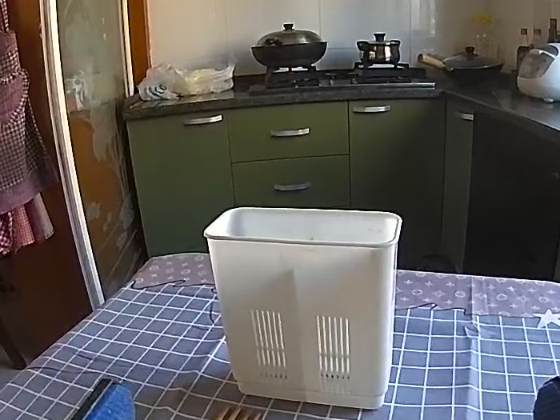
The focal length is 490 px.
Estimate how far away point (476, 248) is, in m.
1.759
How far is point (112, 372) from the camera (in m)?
0.453
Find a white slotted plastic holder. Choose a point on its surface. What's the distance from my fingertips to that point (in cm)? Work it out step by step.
Where the fingertips would meet: at (332, 387), depth ≈ 12.9 cm
White slotted plastic holder: at (302, 281), depth ≈ 35.5 cm
Forward = object depth - fingertip depth = 35.5 - 12.9 = 22.6 cm
Right of the fingertips ≈ -1.9 cm
Down from the fingertips ≈ -1.5 cm
Distance = √(forward² + right² + down²) = √(22.6² + (-1.9)² + (-1.5)²) = 22.7 cm
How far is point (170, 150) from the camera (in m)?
1.819
